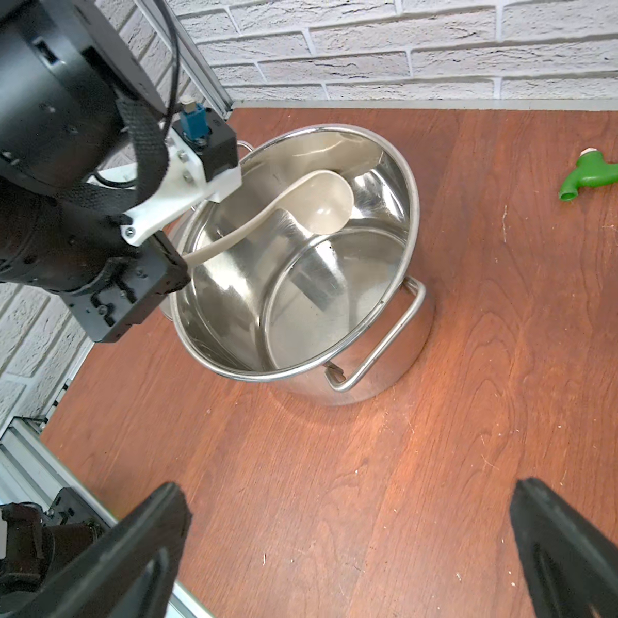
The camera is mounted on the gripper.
Query: Measured only along the gripper's pointing direction, how far away from the fingertips is the steel pot near [305, 312]?
Result: approx. 37.0 cm
Query: Say how far the tool tip is from the spoon near [319, 198].
Result: approx. 43.3 cm
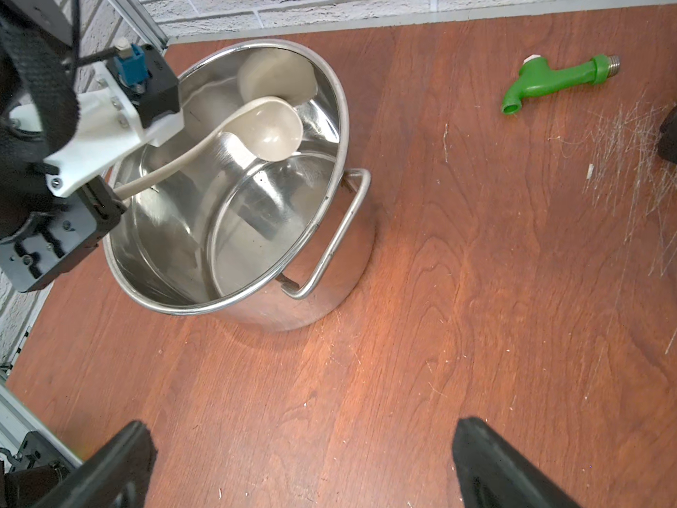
Query: Measured only along the gripper's pointing direction, how far away from the fingertips is the steel pot near [245, 240]?
Result: approx. 35.9 cm
Query: Say how far the tool tip is from the spoon near [265, 123].
Result: approx. 35.2 cm
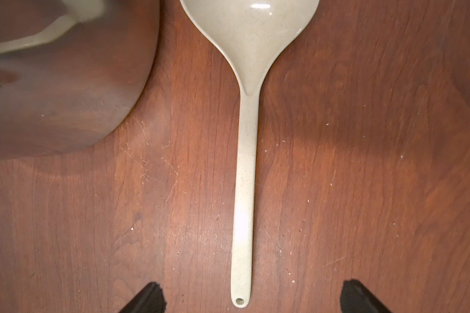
Query: Measured only along the gripper's pointing direction, how far away from the fingertips is the spoon near [250, 11]?
Result: approx. 14.7 cm
